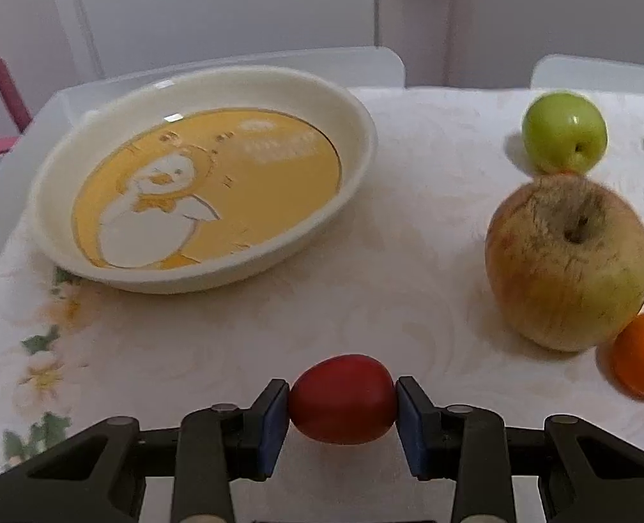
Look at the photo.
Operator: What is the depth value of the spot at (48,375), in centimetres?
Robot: The depth is 18.8 centimetres.
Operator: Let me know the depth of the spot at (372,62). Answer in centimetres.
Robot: I'd estimate 32.5 centimetres.
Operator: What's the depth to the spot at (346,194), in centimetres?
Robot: About 21.4 centimetres.
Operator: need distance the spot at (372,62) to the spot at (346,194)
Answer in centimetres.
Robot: It's about 16.2 centimetres.
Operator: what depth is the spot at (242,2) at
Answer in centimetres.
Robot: That's 104.9 centimetres.
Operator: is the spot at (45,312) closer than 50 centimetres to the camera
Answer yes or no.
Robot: Yes.
